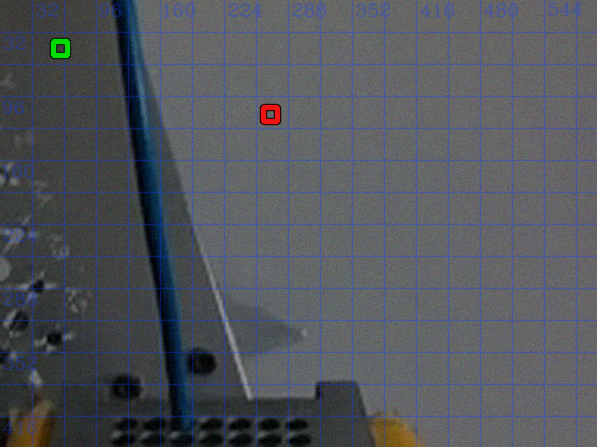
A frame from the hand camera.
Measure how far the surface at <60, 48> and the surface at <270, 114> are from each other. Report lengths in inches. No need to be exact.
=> 3
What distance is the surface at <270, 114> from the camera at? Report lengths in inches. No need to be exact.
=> 15
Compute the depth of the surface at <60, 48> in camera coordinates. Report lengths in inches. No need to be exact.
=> 13
